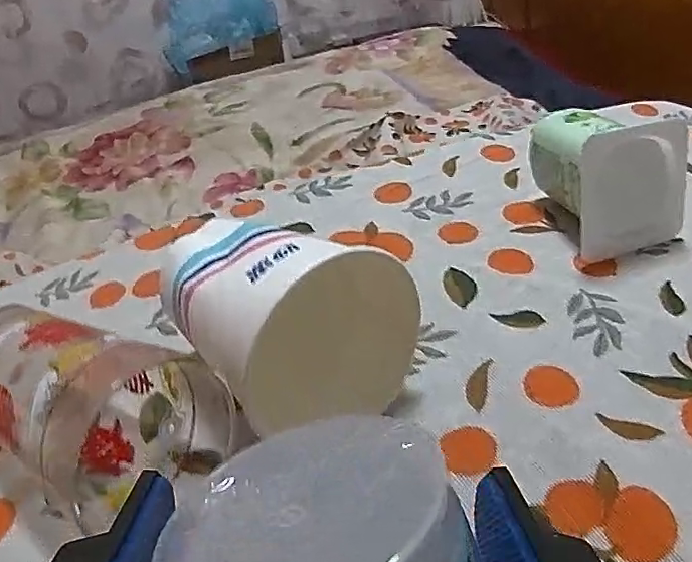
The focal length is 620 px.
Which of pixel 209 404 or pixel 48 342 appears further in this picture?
pixel 209 404

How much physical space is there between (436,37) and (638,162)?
1.26 meters

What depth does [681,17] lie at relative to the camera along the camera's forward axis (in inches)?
50.66

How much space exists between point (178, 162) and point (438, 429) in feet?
3.12

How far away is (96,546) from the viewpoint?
3.46 inches

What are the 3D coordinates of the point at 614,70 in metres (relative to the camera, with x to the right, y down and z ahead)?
(0.777, -0.620, 1.609)

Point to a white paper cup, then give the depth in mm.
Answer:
(299, 327), 180 mm

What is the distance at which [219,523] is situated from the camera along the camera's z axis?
98mm

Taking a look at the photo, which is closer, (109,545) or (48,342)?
(109,545)

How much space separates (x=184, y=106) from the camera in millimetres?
1268

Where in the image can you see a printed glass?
[77, 407]

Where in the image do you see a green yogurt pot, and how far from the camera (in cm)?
(621, 176), 25.1 cm

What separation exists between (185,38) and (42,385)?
6.265ft

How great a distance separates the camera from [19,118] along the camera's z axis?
6.034 feet

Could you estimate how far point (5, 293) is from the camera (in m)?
0.32

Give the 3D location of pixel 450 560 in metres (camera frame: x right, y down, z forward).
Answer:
(0.016, 0.043, 0.088)

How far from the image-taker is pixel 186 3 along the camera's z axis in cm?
184.2

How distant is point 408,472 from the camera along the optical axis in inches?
3.83

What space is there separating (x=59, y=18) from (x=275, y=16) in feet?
2.30
